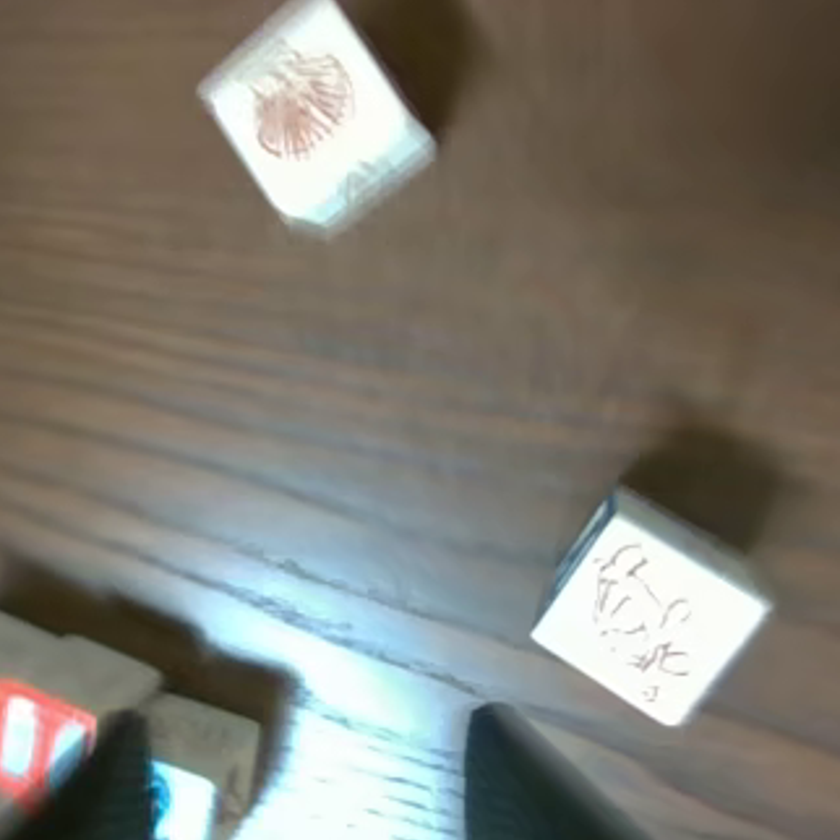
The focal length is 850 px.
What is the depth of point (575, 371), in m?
0.178
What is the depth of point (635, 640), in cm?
15.3
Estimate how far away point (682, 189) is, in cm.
16.6
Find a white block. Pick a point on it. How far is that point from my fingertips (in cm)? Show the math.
Where the fingertips would meet: pixel (295, 771), depth ≈ 9.5 cm
White block: pixel (332, 142), depth ≈ 15.8 cm
Ahead = object depth − fingertip depth = 15.8 − 9.5 = 6.3 cm
Right of the fingertips ≈ 0.7 cm
Down from the fingertips ≈ -9.4 cm
Total distance = √(ahead² + right² + down²) = √(6.3² + 0.7² + (-9.4)²) = 11.3 cm
